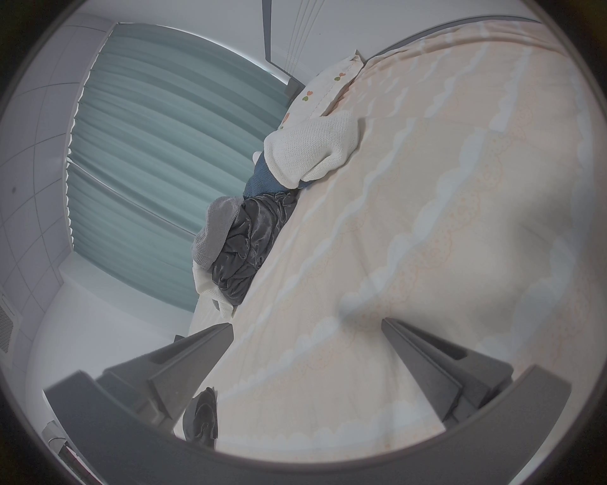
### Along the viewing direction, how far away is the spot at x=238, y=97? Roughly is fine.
Around 40 in.

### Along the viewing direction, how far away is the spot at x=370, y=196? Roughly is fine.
Around 6 in.

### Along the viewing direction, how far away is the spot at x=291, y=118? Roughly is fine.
Around 19 in.

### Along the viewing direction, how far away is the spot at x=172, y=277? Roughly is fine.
Around 74 in.

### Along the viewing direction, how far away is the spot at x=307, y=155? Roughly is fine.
Around 8 in.

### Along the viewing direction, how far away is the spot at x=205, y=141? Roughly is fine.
Around 45 in.

